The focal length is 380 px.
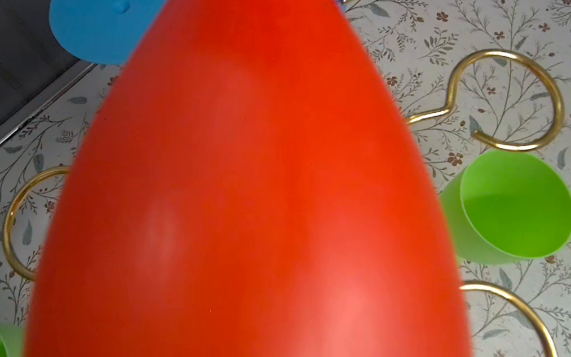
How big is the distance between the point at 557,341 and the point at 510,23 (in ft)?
1.285

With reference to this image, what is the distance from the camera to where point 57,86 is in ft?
1.702

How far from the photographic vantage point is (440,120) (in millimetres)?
528

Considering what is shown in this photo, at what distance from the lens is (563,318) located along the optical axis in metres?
0.456

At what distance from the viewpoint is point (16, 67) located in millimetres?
482

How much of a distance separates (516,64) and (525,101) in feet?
0.176

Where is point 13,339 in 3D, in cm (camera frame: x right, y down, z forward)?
(-21.8, 12.1, 27.8)

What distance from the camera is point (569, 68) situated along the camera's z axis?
1.836ft

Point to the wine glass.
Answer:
[253,216]

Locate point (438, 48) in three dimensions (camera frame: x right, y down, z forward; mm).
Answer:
(208, -170, 563)

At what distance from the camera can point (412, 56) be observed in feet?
1.830

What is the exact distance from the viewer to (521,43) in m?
0.571

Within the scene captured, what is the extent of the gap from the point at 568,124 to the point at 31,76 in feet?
2.400

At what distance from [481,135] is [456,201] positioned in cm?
23.0

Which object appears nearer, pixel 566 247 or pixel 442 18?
pixel 566 247

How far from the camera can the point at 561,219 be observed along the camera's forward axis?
0.327 metres
